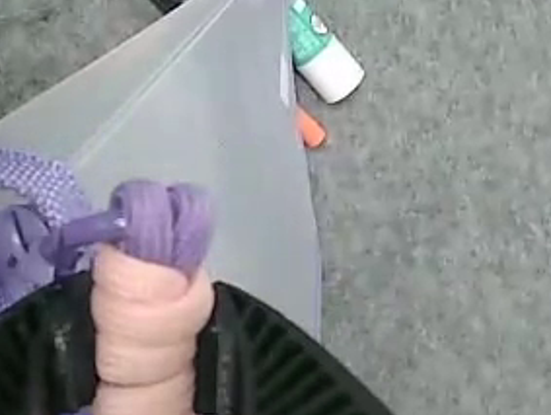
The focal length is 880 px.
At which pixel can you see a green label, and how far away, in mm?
(310, 39), 348 mm

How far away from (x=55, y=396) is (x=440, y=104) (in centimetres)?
31.4

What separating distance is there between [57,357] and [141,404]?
0.040 ft

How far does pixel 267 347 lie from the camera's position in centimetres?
11.8

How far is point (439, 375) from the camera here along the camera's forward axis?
0.39 m

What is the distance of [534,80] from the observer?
42.5 cm

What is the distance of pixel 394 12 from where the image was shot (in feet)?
1.27

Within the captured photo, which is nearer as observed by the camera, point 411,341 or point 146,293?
point 146,293

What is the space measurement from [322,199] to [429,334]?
3.10 inches

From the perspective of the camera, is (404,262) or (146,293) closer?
(146,293)

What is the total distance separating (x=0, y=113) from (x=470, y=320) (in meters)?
0.22

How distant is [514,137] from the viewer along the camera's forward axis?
41.9cm

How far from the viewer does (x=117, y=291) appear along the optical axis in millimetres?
114

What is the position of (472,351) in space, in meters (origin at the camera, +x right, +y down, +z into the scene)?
(0.087, 0.064, 0.402)

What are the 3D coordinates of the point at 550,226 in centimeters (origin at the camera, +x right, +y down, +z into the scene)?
(12.9, 0.9, 42.6)

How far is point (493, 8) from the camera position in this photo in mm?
415

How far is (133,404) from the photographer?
112 millimetres

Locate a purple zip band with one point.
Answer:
(158, 221)
